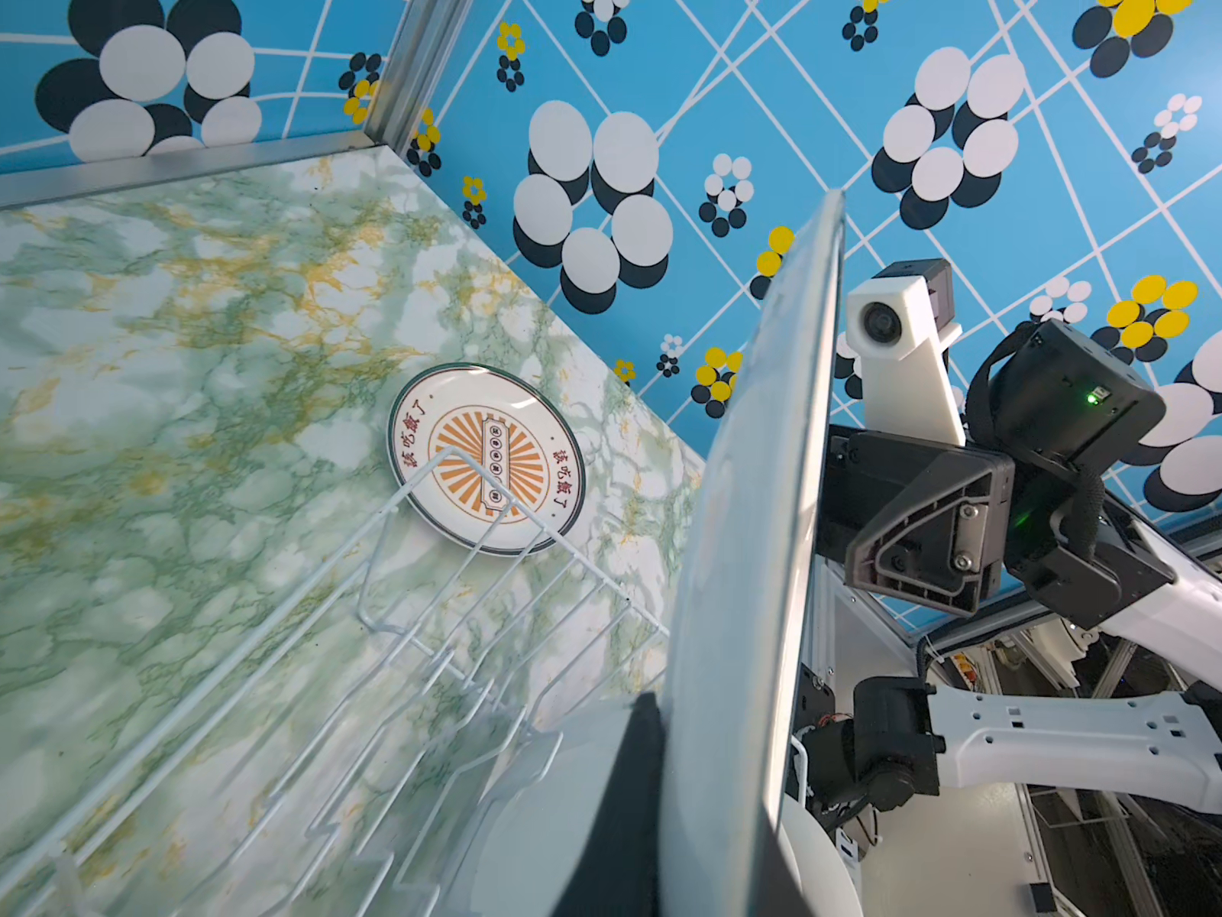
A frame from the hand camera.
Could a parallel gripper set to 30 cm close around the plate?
yes

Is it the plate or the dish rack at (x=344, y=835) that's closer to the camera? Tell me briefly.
Closer: the dish rack

